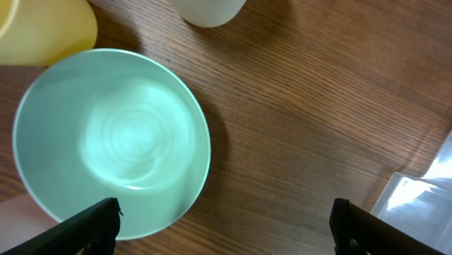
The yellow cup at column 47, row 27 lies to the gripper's left.
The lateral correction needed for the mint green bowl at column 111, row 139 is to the left.
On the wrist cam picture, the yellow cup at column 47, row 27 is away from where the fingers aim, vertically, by 6.7 centimeters up.
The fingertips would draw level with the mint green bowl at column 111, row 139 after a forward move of 9.1 centimeters.
